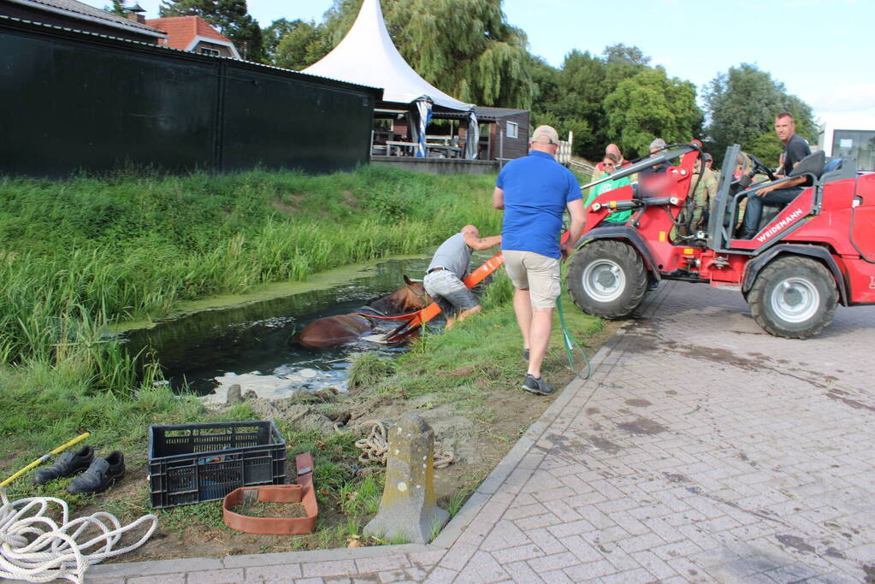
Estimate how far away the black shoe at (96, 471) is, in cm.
409.4
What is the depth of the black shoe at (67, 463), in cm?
417.6
